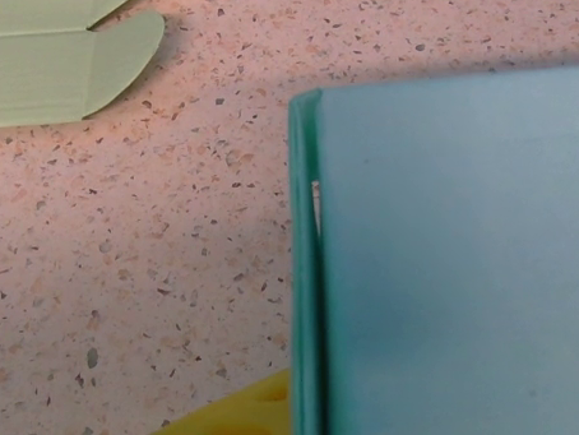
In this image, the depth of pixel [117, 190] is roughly 167 mm.
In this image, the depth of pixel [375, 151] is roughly 68 mm.
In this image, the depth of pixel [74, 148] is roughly 175 mm.
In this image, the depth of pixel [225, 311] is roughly 148 mm.
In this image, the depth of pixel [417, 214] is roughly 64 mm.
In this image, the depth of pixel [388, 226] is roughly 64 mm.
